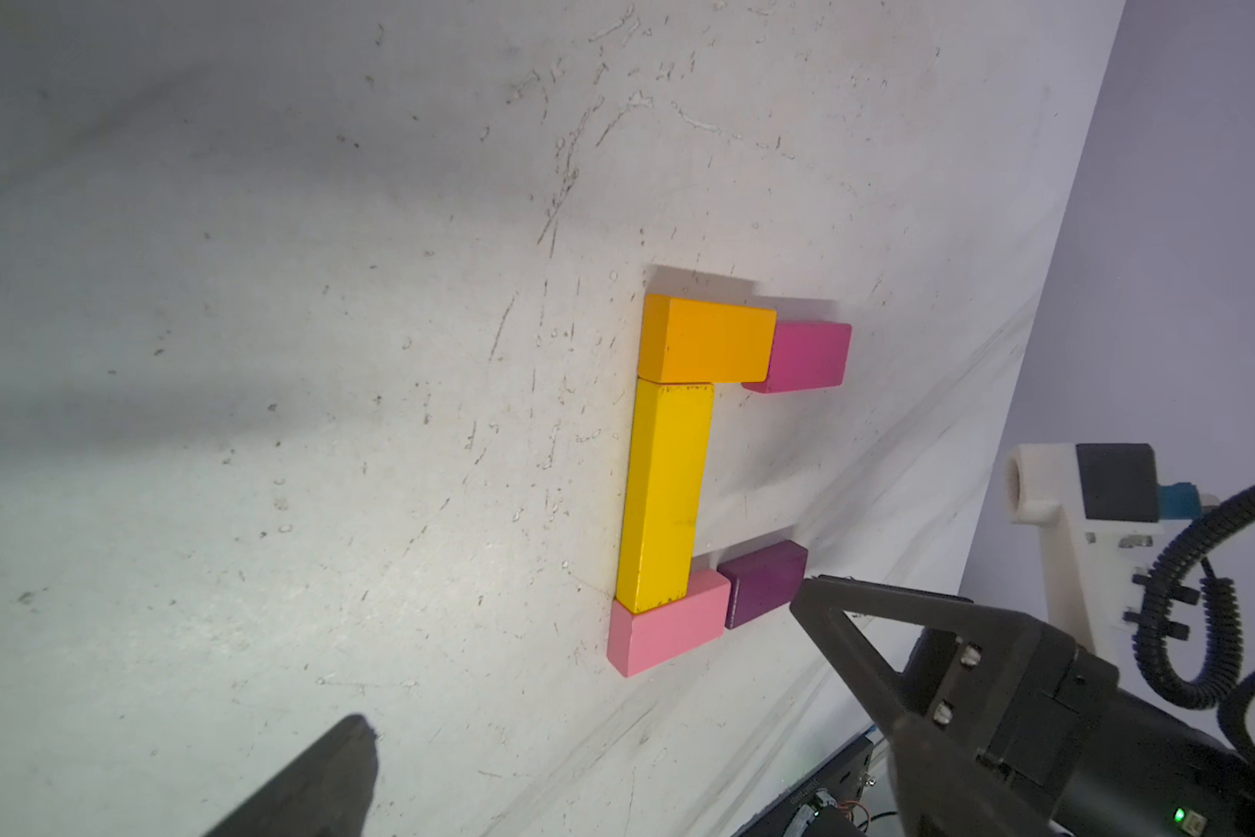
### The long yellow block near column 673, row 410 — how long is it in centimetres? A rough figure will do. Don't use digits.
nine centimetres

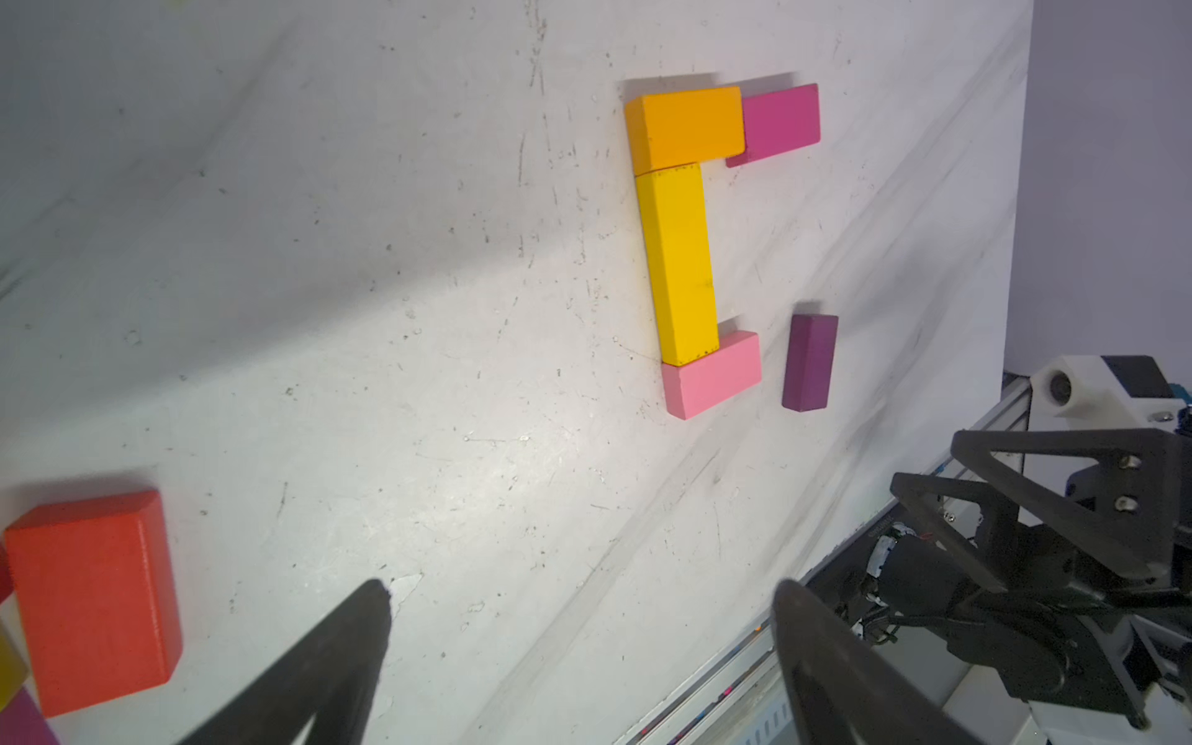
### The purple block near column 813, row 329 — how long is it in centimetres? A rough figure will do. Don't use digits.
six centimetres

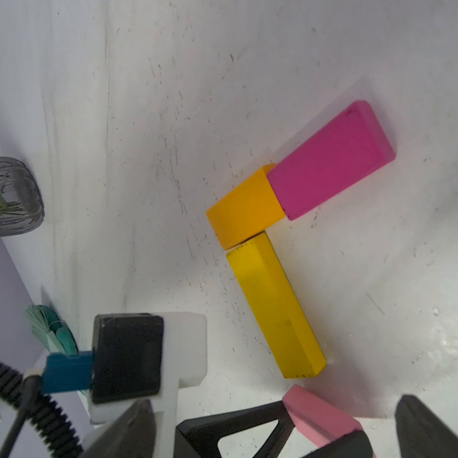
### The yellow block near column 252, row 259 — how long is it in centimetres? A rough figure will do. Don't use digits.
nine centimetres

